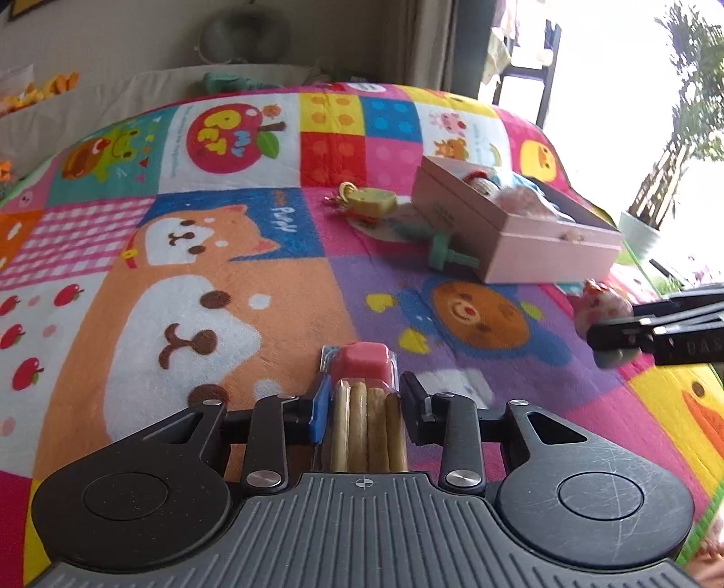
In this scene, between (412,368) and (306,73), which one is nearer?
(412,368)

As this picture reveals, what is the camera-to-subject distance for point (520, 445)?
0.073 metres

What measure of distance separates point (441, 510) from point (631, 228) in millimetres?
1978

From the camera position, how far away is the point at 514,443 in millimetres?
77

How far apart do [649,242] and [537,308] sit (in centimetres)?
175.1

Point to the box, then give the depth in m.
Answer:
(512, 226), 0.263 m

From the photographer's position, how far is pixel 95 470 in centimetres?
5.0

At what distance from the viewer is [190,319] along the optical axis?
20.6 cm

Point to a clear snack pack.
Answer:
(369, 407)

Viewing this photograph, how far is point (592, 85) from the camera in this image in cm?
177.6

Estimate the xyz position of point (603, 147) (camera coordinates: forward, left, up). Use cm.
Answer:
(190.8, -183.4, 115.9)

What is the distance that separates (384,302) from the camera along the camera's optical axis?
25.1cm

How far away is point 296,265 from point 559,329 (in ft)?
0.760

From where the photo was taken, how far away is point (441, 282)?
285 millimetres

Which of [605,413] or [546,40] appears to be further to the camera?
[546,40]

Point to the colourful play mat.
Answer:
(181, 271)

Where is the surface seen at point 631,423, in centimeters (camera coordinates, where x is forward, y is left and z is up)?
(17.3, -19.2, -8.9)

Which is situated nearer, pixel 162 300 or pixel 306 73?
pixel 162 300

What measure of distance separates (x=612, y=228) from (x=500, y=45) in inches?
59.17

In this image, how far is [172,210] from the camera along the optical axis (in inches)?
13.52
